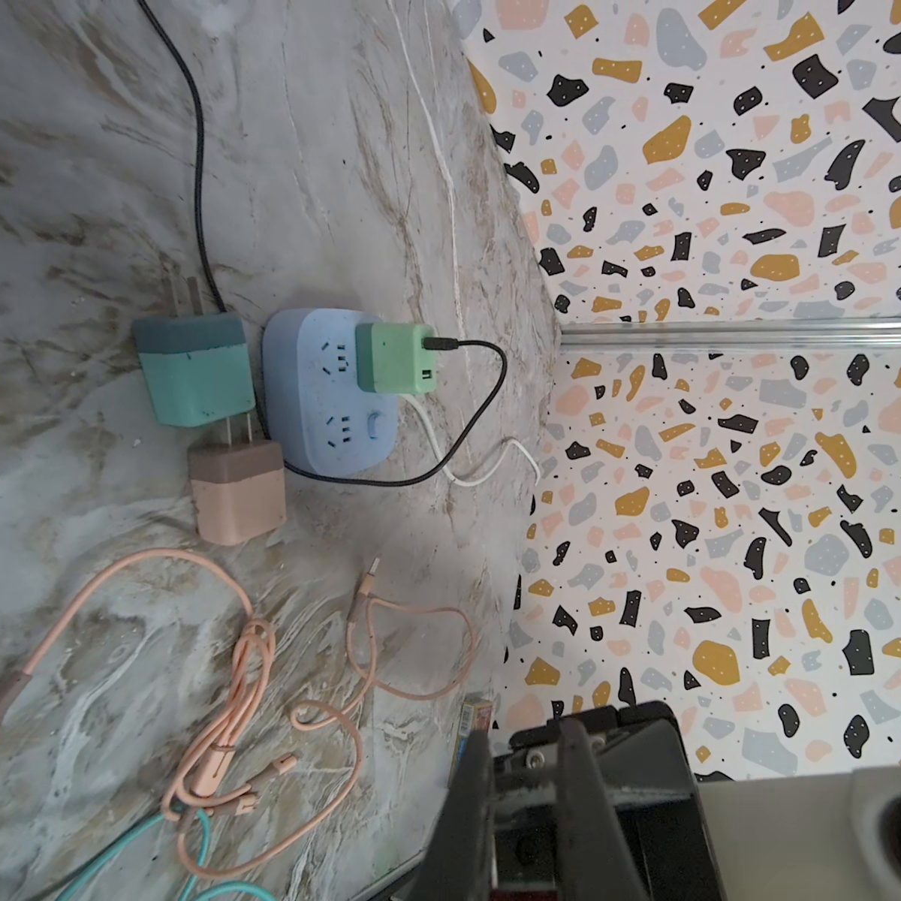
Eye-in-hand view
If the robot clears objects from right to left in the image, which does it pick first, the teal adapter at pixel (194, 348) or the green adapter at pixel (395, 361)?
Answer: the green adapter
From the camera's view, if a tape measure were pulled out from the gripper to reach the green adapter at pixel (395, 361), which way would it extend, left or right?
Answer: left
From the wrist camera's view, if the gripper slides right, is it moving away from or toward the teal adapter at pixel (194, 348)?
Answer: away from
